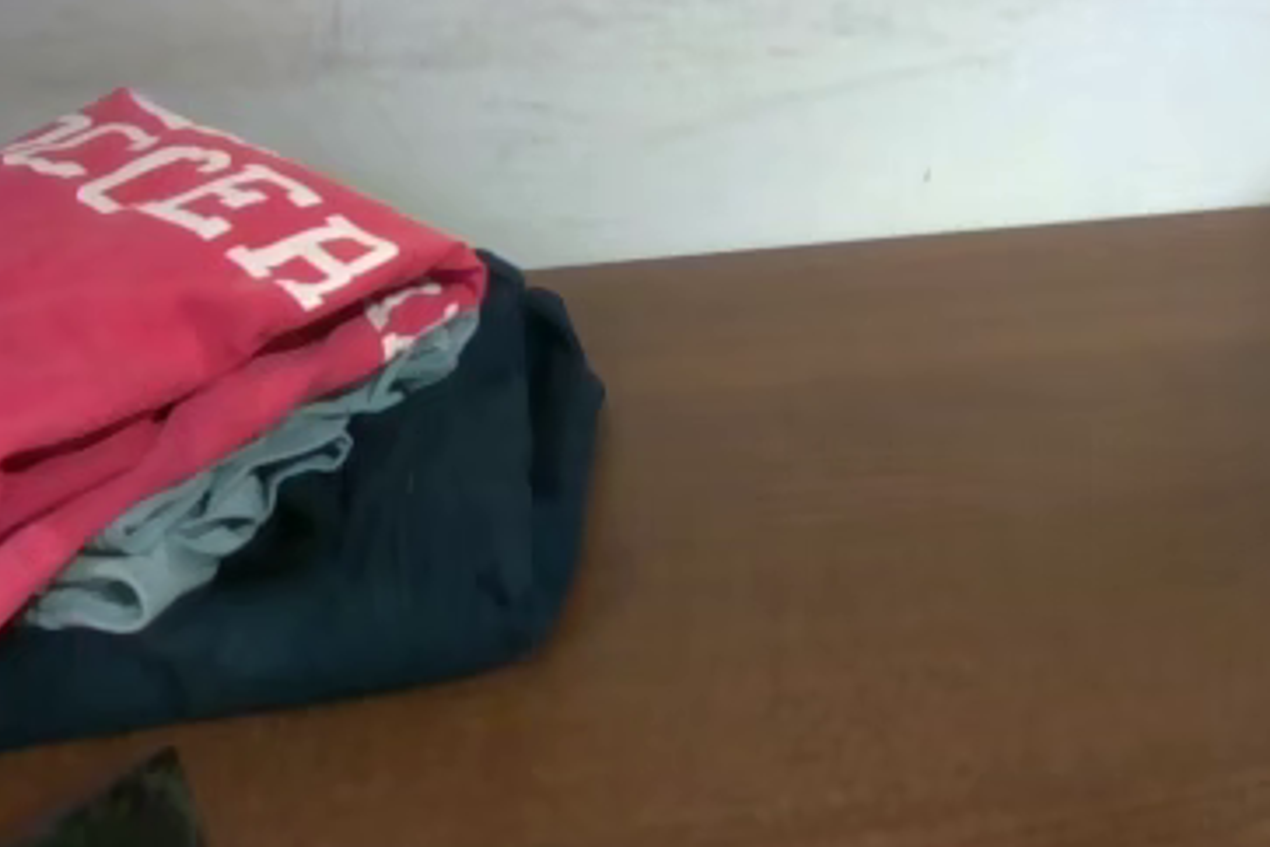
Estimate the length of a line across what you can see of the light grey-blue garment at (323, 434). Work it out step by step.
Physical size ≈ 17.9 cm
Edge pixels: (52, 628), (474, 327)
Size in the image = √((474 − 52)² + (628 − 327)²) = 518 px
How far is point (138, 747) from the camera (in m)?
0.34
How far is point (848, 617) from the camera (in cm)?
36.7
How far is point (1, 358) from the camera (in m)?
0.30
